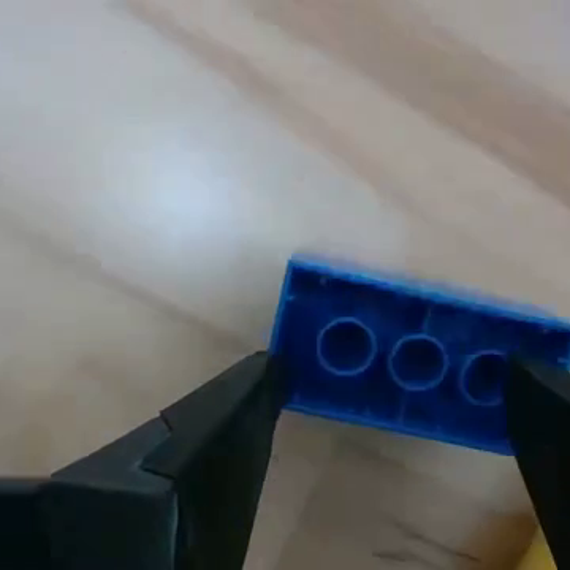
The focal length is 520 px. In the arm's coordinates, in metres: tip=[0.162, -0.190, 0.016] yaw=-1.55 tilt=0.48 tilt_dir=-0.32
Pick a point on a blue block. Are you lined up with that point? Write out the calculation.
Blue block: pixel (425, 357)
Spot straight below the gripper: (385, 375)
Offset right in the picture ≈ 0.008 m
Offset up in the picture ≈ 0.004 m
Picture right, in the arm's axes = (cos(yaw), sin(yaw)) = (cos(-1.55), sin(-1.55)) = (0.021, -1.000)
Picture up, in the arm's axes = (-sin(yaw), cos(yaw)) = (1.000, 0.021)
Move = offset right × picture right + offset up × picture up = 0.008 × (0.021, -1.000) + 0.004 × (1.000, 0.021) = (0.004, -0.008) m
Target = tip + move = (0.162, -0.190) + (0.004, -0.008) = (0.166, -0.198) m
Distance to move = √(0.004² + (-0.008)²) = 0.009 m
Lined up (within 0.02 m)? 0.009 < 0.02, so yes
